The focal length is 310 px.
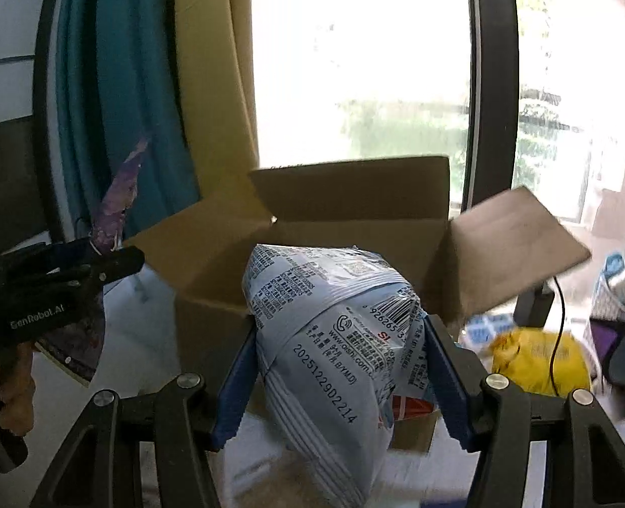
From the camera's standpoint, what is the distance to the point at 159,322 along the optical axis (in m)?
0.443

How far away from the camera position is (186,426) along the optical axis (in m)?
0.060

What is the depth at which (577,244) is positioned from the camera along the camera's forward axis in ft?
0.573

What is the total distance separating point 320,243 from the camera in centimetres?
47.1

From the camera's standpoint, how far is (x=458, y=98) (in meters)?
0.421

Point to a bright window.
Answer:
[362,50]

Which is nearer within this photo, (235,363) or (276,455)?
(235,363)

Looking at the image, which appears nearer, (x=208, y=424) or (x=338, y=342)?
(x=208, y=424)

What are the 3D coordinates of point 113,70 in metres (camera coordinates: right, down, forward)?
(-0.379, -0.326, 0.412)

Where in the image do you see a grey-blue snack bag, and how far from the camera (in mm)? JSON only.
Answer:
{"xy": [331, 337], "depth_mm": 93}

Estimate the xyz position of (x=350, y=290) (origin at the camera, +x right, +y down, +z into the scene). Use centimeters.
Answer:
(1.3, 1.3, 10.6)

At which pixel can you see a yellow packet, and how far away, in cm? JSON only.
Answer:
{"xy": [543, 358], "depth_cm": 25.2}

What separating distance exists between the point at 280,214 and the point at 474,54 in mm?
403

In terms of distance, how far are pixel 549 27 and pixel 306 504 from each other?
68.4 centimetres

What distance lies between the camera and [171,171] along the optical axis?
452 millimetres

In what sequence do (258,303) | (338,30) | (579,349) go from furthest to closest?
(338,30) > (579,349) > (258,303)

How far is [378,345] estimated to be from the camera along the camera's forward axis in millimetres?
94

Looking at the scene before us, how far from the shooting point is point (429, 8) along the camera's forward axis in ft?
1.192

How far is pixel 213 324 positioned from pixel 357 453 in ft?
0.709

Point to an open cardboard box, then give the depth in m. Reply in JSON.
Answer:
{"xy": [347, 232], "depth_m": 0.449}

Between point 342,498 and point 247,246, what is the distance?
0.374 m
